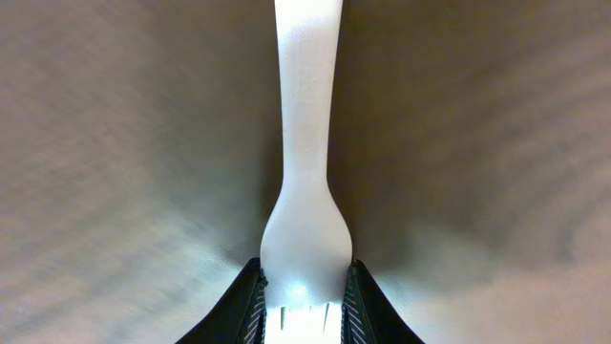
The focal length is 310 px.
Where in the image can you see a white fork? (305, 172)
At what distance from the camera does the surface at (451, 106) appear? about 84mm
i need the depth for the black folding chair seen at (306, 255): This photo doesn't show any black folding chair.
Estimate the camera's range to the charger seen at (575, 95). I can't find the charger in this picture.
